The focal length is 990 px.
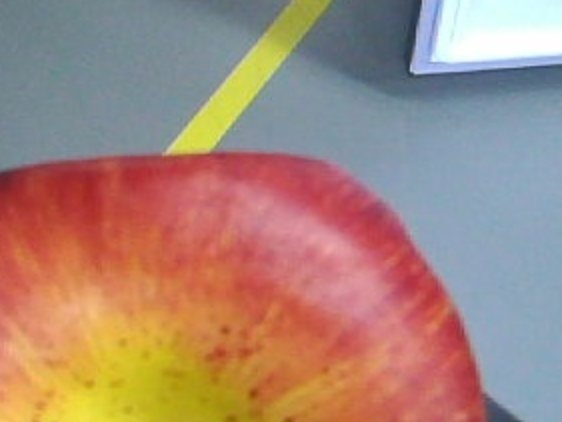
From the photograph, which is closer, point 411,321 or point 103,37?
point 411,321

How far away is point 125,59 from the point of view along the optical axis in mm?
1492

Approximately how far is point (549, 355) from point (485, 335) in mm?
75

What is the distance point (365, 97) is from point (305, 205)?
134.7cm

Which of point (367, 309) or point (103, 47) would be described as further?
point (103, 47)

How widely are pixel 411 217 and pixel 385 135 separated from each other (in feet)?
0.442

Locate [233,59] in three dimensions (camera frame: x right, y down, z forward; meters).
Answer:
(-0.073, -0.229, 1.488)

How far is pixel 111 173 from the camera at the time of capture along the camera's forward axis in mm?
117

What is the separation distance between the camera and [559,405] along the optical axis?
119.3cm

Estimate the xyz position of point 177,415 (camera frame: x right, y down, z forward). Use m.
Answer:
(-0.011, 0.022, 0.104)

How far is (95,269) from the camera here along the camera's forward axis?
110 mm

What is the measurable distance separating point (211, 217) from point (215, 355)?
17mm

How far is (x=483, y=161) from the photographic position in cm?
138.2

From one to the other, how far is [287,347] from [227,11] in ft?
4.841

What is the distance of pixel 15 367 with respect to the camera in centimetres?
10.0

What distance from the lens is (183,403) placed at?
0.105 meters

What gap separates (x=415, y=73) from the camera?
4.552ft

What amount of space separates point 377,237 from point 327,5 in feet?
4.820

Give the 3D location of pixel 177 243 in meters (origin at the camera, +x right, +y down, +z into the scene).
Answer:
(-0.012, 0.004, 0.114)

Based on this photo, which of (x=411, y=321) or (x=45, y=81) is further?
(x=45, y=81)

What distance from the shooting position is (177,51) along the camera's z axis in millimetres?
1498
